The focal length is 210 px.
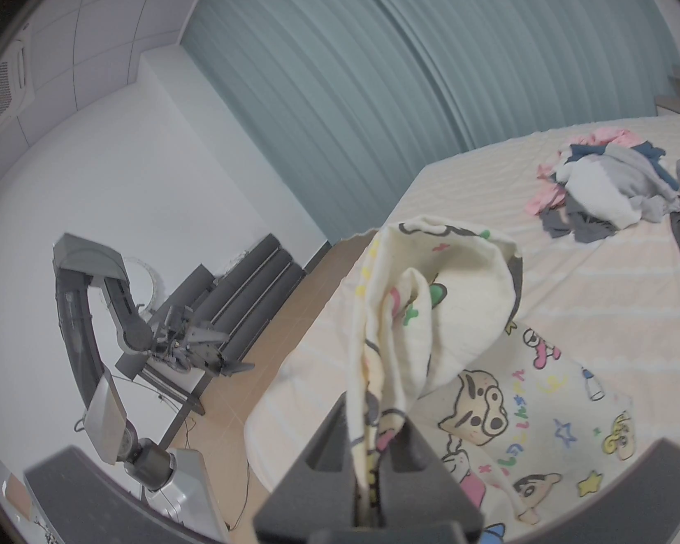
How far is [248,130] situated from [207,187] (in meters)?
0.676

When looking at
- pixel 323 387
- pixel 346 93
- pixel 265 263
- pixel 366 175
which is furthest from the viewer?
pixel 265 263

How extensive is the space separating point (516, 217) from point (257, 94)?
207.0 cm

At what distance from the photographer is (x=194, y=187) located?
5.189 ft

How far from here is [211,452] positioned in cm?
96.9

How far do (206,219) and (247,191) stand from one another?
0.448 metres

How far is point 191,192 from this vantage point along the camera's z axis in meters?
1.574

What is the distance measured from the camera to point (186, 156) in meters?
1.502

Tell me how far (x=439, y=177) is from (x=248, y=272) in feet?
5.215

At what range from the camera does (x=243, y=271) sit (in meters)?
1.740

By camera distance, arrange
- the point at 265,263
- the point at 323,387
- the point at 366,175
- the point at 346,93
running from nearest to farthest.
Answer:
1. the point at 323,387
2. the point at 346,93
3. the point at 366,175
4. the point at 265,263

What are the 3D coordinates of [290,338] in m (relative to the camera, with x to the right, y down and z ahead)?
(-0.358, 0.468, 1.477)

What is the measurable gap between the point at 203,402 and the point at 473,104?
9.498 ft

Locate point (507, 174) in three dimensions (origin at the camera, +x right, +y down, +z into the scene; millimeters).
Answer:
(546, -332, 545)

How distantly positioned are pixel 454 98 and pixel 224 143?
6.130 ft

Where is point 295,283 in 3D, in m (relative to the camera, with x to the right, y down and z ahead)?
(-0.427, 0.112, 2.054)

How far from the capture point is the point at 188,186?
1554 mm

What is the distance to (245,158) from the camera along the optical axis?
5.894 feet

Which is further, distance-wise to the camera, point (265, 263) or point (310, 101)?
point (265, 263)

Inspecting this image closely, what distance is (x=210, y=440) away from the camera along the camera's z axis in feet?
3.509

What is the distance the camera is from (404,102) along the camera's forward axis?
1101 millimetres

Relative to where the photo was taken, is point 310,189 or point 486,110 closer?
point 486,110

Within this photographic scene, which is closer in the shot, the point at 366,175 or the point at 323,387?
the point at 323,387
